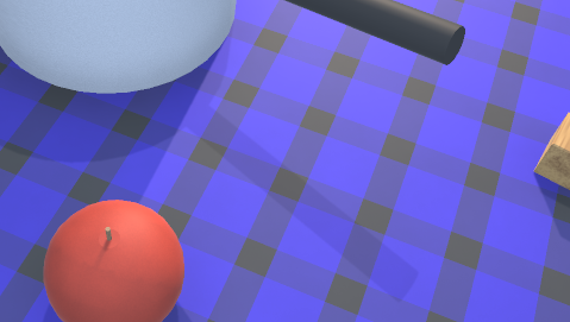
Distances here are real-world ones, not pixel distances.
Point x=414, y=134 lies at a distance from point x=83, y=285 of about 26.2 cm.
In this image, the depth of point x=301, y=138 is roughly 51.6 cm.
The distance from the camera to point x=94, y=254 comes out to 37.2 cm.
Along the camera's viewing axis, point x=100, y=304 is 37.0 cm out.
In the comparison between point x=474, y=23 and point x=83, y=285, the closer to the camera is point x=83, y=285.
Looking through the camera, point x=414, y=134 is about 52.8 cm away.
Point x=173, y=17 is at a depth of 47.9 cm.
